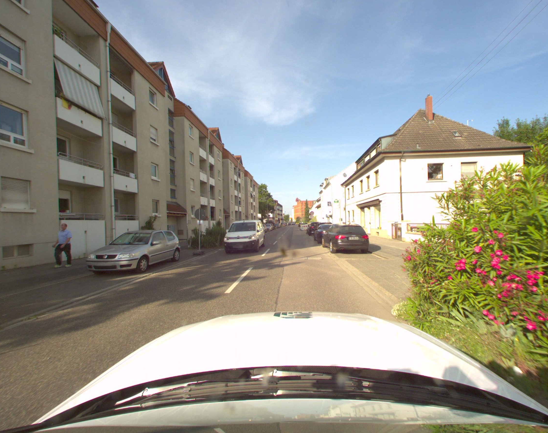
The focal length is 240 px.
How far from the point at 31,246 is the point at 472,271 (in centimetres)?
1424

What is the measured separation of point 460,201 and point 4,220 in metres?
13.9

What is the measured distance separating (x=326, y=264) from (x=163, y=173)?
16783mm

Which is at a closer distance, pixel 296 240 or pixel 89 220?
pixel 89 220

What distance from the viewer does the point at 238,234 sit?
12.9 m

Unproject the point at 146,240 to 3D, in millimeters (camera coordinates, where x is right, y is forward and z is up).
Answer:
(-4529, 8820, -869)

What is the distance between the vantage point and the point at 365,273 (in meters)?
6.70

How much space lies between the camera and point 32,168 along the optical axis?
1030 centimetres

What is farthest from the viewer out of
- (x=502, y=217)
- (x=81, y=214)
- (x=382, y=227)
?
(x=382, y=227)

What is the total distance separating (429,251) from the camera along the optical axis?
3110 millimetres

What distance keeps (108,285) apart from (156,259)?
2.39 metres

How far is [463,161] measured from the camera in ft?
60.3

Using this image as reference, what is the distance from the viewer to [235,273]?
7.26m

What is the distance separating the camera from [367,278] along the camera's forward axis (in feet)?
19.5

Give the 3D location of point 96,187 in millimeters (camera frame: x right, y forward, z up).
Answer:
(-9771, 13891, 1558)

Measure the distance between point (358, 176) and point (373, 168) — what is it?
5.23 meters

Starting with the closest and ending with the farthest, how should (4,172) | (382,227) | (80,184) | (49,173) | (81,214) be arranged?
(4,172) → (49,173) → (80,184) → (81,214) → (382,227)

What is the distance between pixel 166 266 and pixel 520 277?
973cm

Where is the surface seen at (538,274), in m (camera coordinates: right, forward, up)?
(2.95, 2.41, -0.63)

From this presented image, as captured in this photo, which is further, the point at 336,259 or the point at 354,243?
the point at 354,243

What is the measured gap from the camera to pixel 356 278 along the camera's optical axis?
624 cm

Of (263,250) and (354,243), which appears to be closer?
(354,243)

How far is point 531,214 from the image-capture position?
2.17 m
